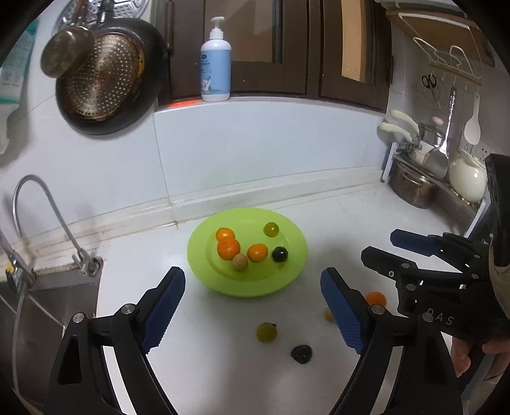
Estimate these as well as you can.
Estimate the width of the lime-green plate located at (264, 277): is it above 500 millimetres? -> nope
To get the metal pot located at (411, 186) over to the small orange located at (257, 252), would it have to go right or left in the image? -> left
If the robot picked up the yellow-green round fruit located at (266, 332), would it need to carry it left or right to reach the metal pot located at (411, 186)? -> right
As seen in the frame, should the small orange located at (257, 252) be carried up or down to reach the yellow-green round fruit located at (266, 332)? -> down
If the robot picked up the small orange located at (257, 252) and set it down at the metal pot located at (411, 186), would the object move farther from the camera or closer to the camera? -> farther
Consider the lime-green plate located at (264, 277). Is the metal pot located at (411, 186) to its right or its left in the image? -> right
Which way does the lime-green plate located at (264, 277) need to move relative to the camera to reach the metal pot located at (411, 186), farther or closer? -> farther
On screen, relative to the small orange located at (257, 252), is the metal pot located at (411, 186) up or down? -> up
